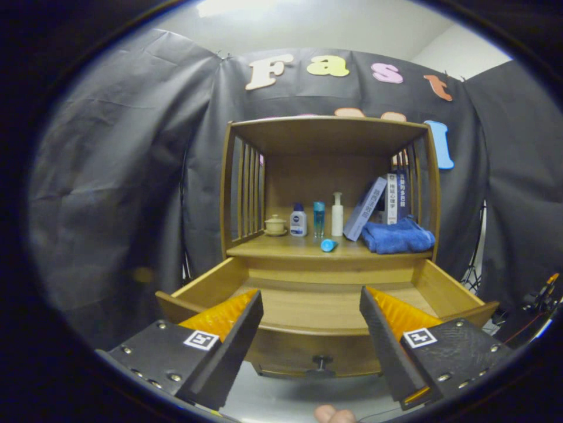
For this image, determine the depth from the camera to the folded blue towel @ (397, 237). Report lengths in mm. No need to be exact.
~385 mm

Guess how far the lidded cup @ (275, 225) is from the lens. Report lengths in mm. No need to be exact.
~704 mm

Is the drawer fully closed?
No, it's open.

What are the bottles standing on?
A wooden cabinet shelf

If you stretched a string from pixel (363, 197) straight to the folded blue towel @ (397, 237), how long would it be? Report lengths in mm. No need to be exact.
~320 mm

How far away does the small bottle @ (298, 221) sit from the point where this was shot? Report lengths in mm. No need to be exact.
~697 mm

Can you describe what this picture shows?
A two-jawed gripper faces a wooden cabinet with an open drawer and a shelf holding bottles, a lidded cup, books or boxes and a blue cloth, with colourful letters on the dark backdrop behind it.

